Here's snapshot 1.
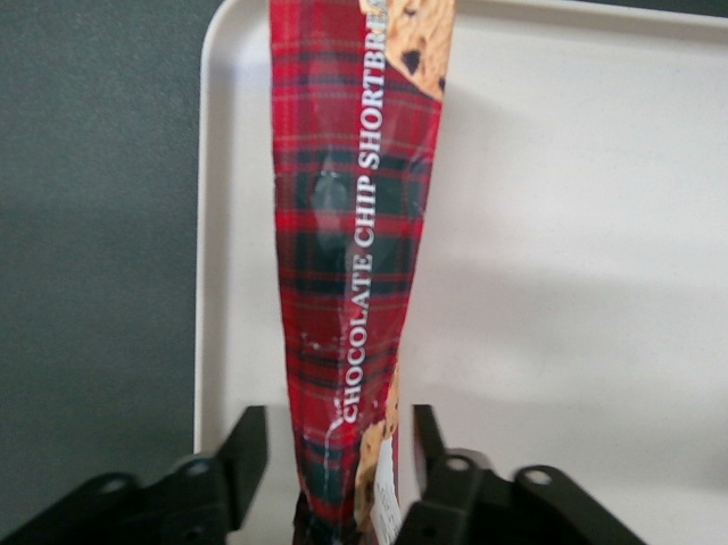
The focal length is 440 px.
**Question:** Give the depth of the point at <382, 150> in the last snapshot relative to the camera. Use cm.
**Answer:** 9 cm

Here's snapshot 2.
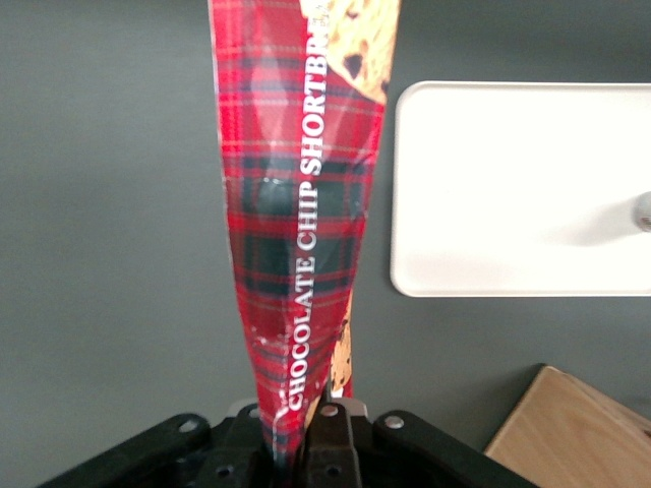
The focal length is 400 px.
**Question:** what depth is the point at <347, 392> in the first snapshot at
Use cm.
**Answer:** 10 cm

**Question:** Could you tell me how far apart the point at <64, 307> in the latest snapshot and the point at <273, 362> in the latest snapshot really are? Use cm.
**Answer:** 56 cm

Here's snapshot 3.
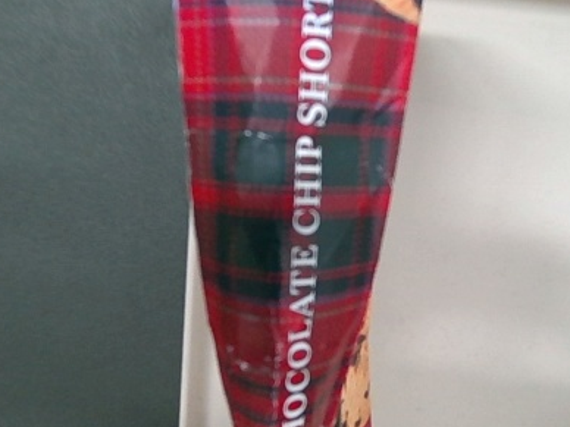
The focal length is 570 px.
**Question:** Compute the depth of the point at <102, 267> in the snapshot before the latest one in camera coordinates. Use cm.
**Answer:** 51 cm

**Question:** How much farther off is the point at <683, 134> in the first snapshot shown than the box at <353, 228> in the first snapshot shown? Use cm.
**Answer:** 9 cm

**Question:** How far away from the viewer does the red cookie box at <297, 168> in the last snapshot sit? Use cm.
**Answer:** 7 cm

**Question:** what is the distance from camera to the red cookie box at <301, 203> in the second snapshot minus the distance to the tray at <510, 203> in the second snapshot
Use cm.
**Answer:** -43 cm

